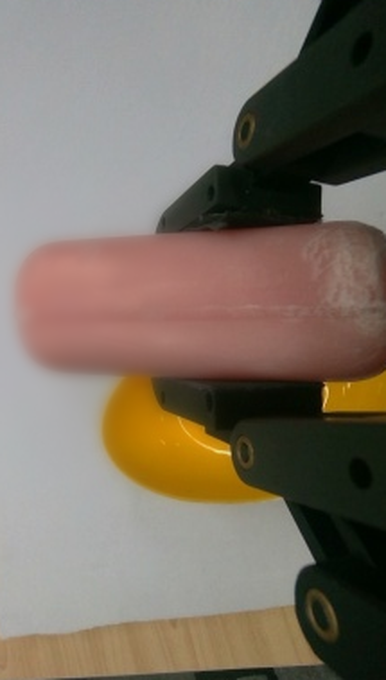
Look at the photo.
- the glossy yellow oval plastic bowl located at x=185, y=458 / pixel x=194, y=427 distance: 0.016 m.
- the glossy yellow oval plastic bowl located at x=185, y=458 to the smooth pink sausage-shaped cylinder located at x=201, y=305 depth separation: 0.117 m.
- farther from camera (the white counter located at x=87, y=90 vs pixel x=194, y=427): The white counter located at x=87, y=90.
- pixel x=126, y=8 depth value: 0.246 m.
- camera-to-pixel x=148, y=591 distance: 0.228 m.
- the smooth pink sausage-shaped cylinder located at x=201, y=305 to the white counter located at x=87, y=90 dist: 0.257 m.
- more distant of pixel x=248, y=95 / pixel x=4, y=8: Pixel x=4, y=8.
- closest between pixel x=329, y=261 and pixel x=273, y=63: Pixel x=329, y=261.
